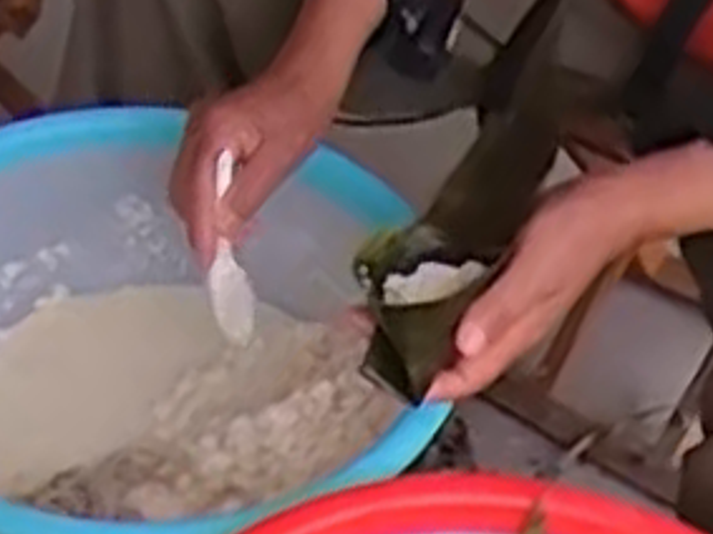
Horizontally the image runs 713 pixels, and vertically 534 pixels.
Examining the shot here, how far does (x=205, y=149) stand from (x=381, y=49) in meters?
0.148

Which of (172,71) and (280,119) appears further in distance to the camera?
(172,71)

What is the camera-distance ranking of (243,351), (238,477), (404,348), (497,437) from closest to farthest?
(404,348) < (238,477) < (243,351) < (497,437)

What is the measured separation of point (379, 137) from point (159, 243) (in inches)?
12.85

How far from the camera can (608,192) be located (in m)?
0.743

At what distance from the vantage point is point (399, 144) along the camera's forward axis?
1360 mm

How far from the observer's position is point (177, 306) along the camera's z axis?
3.231ft

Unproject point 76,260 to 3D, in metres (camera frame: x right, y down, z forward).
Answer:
(-0.195, -0.005, 1.028)

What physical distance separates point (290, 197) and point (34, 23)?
0.428m

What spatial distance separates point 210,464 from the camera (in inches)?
34.53

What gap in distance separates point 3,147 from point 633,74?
1.352 feet

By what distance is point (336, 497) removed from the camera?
0.752 m

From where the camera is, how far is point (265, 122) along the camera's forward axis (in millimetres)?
883

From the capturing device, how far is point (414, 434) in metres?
0.807

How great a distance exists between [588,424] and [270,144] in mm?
551

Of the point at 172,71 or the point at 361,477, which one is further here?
the point at 172,71

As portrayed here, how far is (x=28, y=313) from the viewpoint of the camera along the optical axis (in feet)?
3.326

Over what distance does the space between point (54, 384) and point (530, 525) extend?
0.358 metres

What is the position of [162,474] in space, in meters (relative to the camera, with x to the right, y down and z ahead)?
(-0.117, 0.125, 0.887)

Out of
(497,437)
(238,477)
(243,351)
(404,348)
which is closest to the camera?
(404,348)

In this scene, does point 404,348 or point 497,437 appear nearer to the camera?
point 404,348

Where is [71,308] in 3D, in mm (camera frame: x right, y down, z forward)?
(-199, 29, 1029)

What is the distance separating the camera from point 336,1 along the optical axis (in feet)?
3.047
